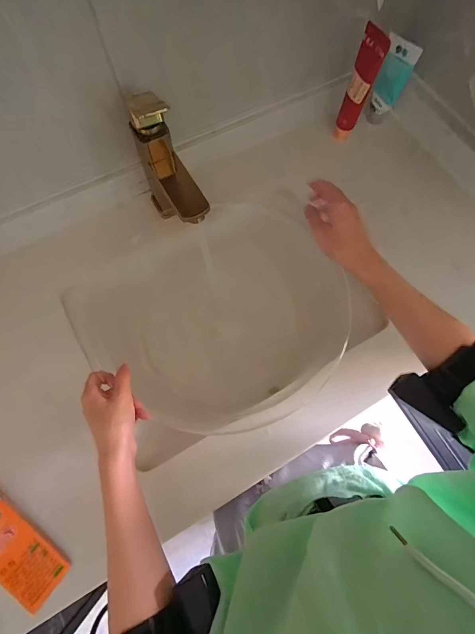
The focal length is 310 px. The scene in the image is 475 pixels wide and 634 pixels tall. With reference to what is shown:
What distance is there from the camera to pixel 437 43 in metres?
0.51

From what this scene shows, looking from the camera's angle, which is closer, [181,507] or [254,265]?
[181,507]

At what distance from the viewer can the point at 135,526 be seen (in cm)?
30.1

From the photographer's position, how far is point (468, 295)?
1.683 feet

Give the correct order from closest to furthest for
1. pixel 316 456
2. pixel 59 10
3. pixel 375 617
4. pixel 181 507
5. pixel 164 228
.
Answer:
1. pixel 375 617
2. pixel 59 10
3. pixel 181 507
4. pixel 316 456
5. pixel 164 228

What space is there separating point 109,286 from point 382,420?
0.53 metres

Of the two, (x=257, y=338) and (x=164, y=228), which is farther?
(x=164, y=228)

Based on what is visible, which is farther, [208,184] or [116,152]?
[208,184]

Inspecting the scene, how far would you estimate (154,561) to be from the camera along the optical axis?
0.29 meters

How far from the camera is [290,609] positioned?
0.718ft

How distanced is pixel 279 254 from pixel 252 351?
16.8cm

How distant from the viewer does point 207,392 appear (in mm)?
475

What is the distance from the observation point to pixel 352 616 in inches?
7.60

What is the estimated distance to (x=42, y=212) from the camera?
0.49 m

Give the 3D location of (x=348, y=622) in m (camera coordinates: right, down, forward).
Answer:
(0.068, 0.186, 0.191)

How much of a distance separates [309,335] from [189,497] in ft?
0.92

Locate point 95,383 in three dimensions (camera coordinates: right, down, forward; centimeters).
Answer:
(-17.5, 8.2, 38.6)

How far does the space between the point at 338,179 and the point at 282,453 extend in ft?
1.61

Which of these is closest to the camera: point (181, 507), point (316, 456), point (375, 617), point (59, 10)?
point (375, 617)

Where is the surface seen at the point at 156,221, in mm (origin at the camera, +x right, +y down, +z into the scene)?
(-141, -168, 550)

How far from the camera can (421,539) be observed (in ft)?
0.75

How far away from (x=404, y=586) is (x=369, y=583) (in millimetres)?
22

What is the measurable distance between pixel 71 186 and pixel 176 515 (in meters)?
0.49
